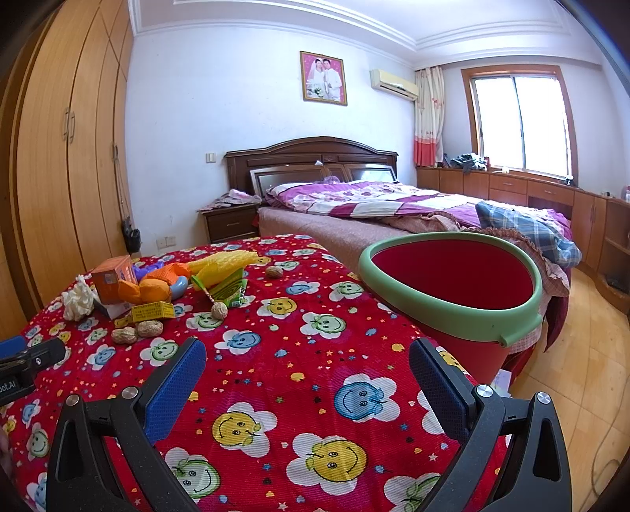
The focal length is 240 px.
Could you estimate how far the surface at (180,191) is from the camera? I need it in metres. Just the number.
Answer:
1.81
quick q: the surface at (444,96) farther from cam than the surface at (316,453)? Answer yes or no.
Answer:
Yes.
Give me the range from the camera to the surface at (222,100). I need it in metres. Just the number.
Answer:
1.72
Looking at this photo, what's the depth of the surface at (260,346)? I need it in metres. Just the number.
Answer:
0.18
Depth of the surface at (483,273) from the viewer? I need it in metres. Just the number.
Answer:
0.31
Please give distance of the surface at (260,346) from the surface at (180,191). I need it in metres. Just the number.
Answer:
2.08
